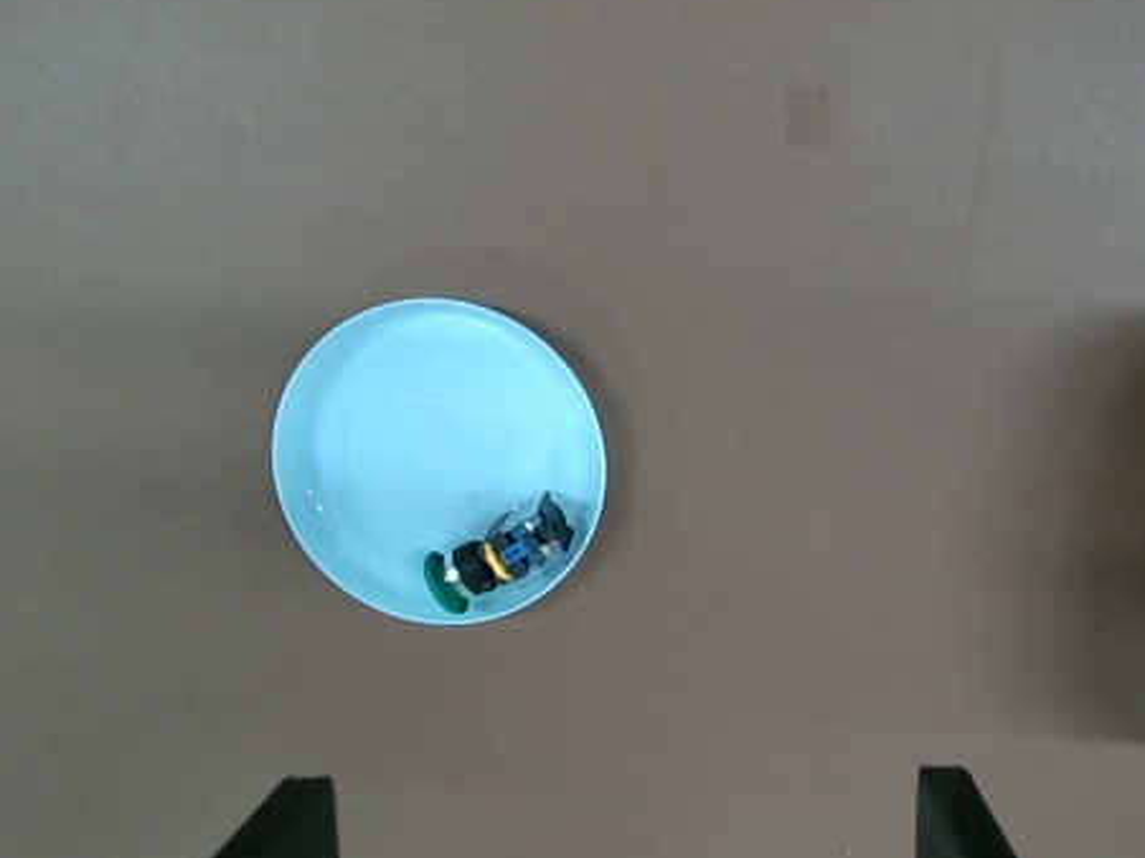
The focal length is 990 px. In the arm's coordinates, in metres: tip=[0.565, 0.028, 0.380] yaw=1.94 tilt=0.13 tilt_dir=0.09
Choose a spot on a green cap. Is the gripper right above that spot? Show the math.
Green cap: at (443, 585)
Spot straight below the gripper: (702, 383)
Error right in the image ~ -0.143 m
Error up in the image ~ -0.102 m
Image right, in the arm's axes = (cos(yaw), sin(yaw)) = (cos(1.94), sin(1.94)) = (-0.361, 0.933)
Image up, in the arm's axes = (-sin(yaw), cos(yaw)) = (-0.933, -0.361)
Move = error right * image right + error up * image up = -0.143 * (-0.361, 0.933) + (-0.102) * (-0.933, -0.361) = (0.147, -0.097) m
New position = tip + move = (0.565, 0.028) + (0.147, -0.097) = (0.712, -0.069) m
Length of the move = sqrt(0.147**2 + (-0.097)**2) = 0.176 m
Lined up (within 0.02 m)? 0.176 >= 0.02, so no
